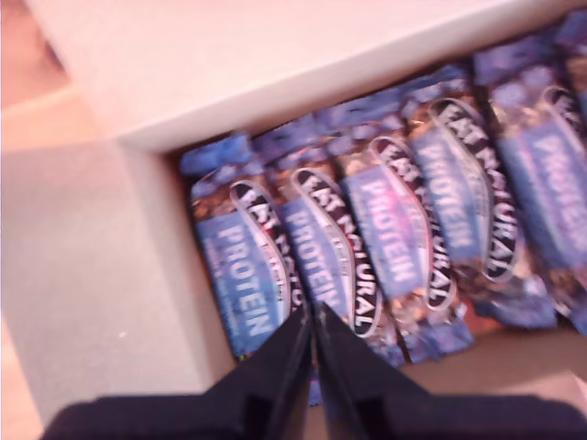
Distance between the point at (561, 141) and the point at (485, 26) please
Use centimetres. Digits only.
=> 6.7
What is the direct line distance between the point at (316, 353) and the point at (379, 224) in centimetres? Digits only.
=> 10.7
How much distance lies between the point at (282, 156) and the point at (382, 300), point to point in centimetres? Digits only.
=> 9.1
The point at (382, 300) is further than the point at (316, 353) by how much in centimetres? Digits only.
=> 9.9
